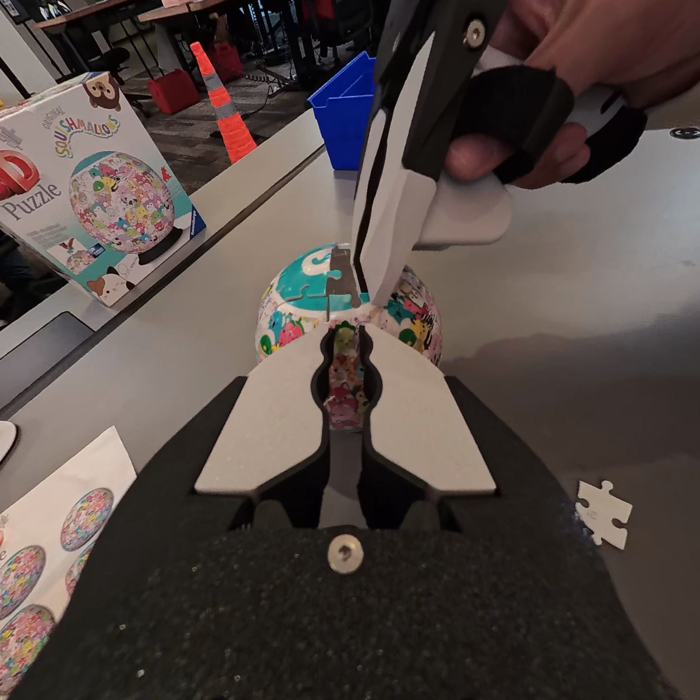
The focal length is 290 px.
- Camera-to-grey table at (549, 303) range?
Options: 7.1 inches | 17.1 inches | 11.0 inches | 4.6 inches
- 11.0 inches
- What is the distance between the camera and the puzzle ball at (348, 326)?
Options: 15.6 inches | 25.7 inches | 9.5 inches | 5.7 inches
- 5.7 inches
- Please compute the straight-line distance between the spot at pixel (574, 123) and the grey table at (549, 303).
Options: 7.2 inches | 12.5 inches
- 7.2 inches
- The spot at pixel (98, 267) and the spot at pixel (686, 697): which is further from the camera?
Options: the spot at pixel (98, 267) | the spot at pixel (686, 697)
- the spot at pixel (98, 267)
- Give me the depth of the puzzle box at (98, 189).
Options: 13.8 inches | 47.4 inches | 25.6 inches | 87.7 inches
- 13.8 inches
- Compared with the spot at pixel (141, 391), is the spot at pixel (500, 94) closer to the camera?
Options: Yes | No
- Yes
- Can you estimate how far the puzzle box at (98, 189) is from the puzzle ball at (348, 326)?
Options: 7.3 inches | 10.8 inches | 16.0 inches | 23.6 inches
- 16.0 inches
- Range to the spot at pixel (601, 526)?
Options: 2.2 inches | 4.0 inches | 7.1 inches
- 7.1 inches
